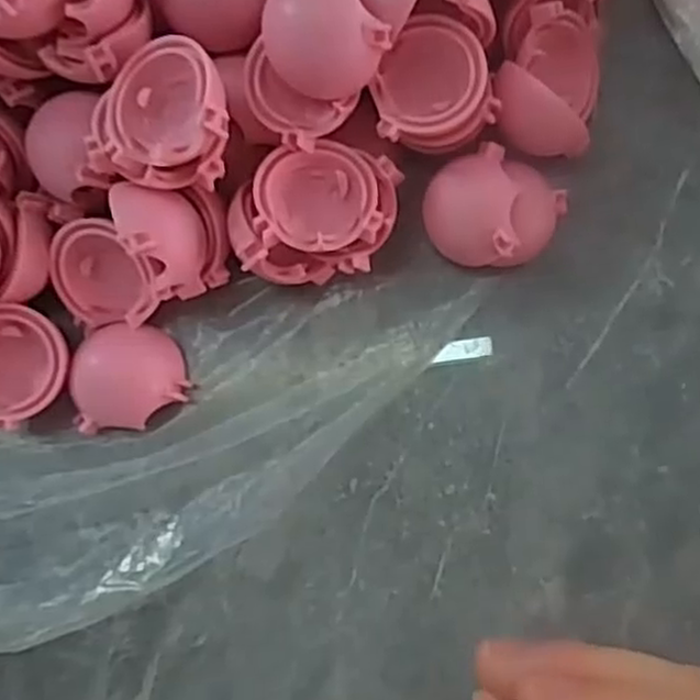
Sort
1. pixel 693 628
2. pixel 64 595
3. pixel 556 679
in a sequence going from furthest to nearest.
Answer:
pixel 64 595, pixel 693 628, pixel 556 679

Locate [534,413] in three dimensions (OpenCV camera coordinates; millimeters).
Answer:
(51, 17, 210)

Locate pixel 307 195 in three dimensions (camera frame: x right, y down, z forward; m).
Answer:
(-0.010, -0.040, 0.210)

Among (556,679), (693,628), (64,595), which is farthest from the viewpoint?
(64,595)

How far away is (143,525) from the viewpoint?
222mm

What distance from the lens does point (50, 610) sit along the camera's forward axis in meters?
0.220

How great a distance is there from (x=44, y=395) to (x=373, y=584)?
0.098 metres

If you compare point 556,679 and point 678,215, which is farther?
point 678,215

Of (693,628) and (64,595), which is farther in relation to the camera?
(64,595)

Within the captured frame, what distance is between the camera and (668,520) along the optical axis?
0.654ft

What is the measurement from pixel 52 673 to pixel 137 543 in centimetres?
3.8

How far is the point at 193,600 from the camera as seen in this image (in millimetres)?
216

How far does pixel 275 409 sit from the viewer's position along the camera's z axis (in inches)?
8.74

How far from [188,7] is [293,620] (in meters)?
0.157

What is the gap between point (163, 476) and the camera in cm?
22.4

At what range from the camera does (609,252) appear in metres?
0.214

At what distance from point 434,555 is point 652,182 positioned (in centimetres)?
12.0

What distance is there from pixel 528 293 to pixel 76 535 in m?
0.137

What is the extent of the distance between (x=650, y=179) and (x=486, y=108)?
2.13 inches

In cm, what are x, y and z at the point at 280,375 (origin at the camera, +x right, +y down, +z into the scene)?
(-1.8, 0.7, 22.3)

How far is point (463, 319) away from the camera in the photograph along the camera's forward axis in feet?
0.717

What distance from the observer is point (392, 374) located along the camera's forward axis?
8.59 inches

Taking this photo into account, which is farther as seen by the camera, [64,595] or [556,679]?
[64,595]
